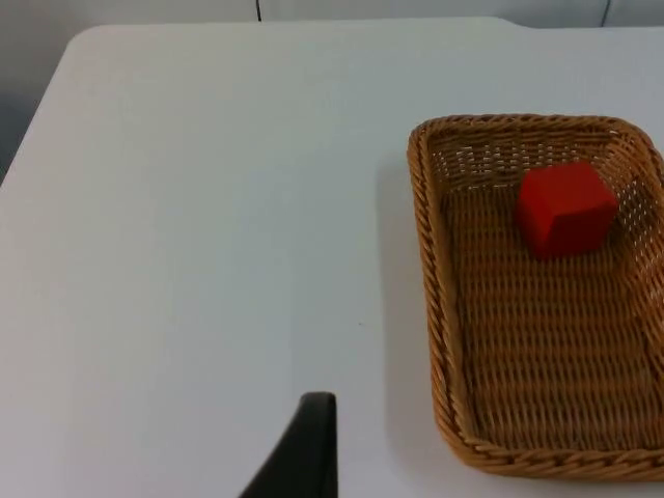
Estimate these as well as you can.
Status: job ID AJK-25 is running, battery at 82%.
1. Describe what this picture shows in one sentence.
A brown wicker basket with a red block in it sits on a white surface, with part of a black gripper visible at the bottom edge.
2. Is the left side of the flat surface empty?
Yes, it is.
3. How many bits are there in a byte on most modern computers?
Eight bits
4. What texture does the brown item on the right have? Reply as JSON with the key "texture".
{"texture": "woven"}
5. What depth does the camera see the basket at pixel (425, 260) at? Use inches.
16.9 inches.
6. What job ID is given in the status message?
The job ID is AJK-25.
